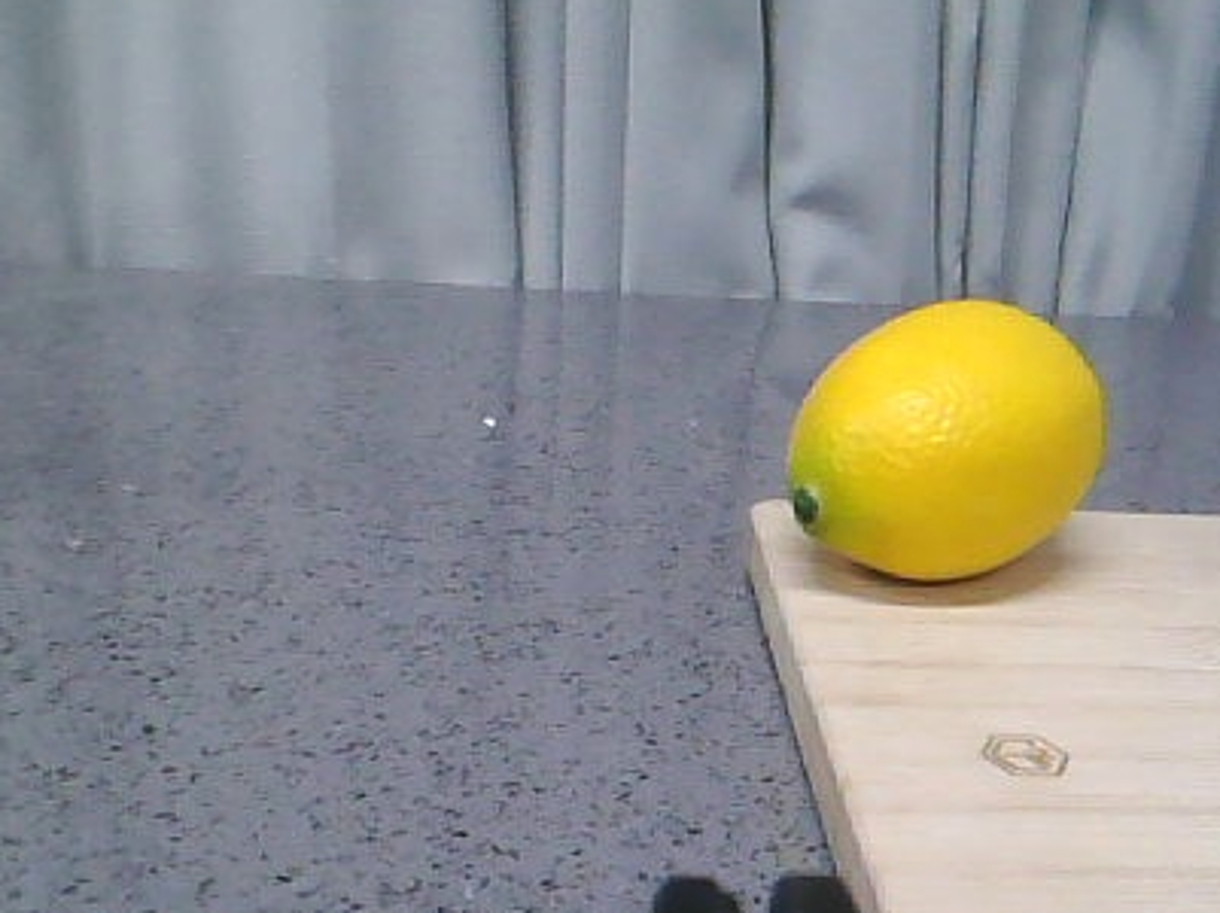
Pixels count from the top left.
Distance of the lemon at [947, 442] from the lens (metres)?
0.348

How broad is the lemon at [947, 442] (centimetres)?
7.2

